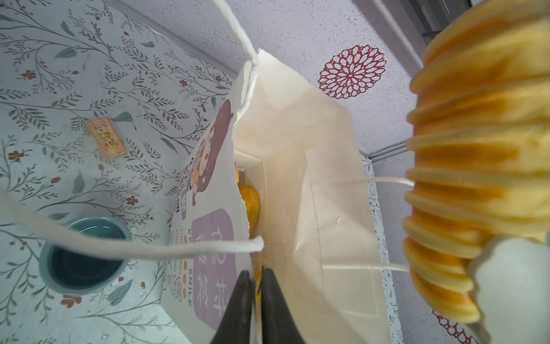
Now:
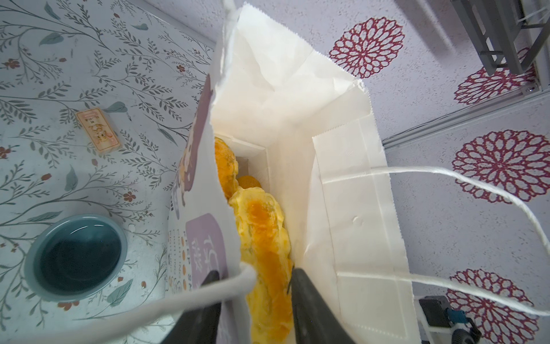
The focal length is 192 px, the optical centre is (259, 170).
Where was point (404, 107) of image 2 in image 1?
[388, 124]
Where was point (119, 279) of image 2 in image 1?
[120, 279]
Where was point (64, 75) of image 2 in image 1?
[76, 86]
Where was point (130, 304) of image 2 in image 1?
[129, 303]
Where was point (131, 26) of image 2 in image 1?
[139, 43]
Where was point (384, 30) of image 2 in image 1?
[368, 56]
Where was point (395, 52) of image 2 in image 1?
[379, 75]
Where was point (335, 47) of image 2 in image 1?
[325, 69]
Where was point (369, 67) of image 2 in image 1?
[355, 87]
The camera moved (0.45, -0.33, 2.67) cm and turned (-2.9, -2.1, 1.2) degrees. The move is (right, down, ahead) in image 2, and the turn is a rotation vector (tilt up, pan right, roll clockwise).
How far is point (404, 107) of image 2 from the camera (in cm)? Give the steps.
Match in image 1: (388, 124)
Lens distortion: small
Corrected for the turn = (388, 124) rotated by (2.9, 2.1, -1.2) degrees = (399, 109)
Disparity in x = 399 − 404 = -5 px, too small to triangulate
Depth ≈ 65.5 cm
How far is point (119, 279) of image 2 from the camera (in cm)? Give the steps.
Match in image 1: (120, 279)
Lens distortion: small, but non-square pixels can throw off triangulation
Depth ≈ 25.6 cm
